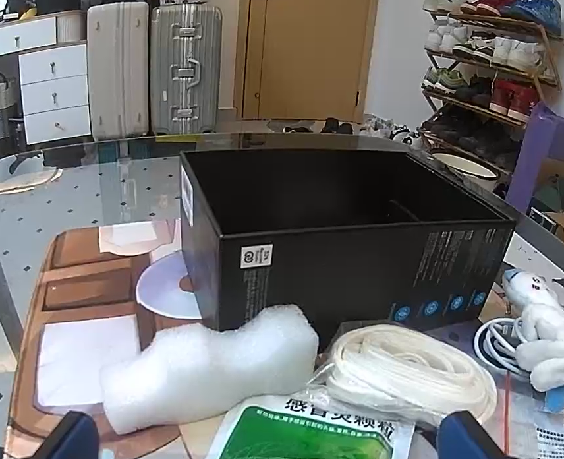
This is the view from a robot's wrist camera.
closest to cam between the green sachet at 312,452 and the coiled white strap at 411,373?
the green sachet
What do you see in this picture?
An open black box sits on a glass table with a piece of white foam, a coil of white cord and a green-and-white packet in front of it, while suitcases, drawers, a wooden door and a rack of shoes stand in the background.
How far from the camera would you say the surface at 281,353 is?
around 162 millimeters
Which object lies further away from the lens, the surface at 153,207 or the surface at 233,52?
the surface at 233,52
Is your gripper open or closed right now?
My gripper is open, with its two tips far apart at the bottom of the view.
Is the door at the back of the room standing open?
No, it's shut.
